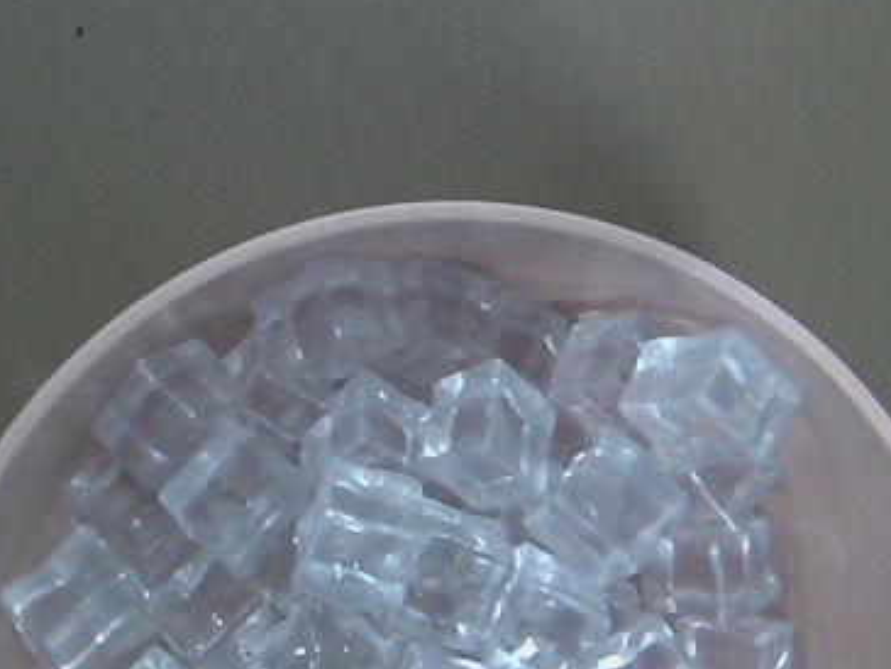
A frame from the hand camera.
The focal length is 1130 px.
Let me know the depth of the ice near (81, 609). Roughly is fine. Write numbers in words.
twenty-four centimetres
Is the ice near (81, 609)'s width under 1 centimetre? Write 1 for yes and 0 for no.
0
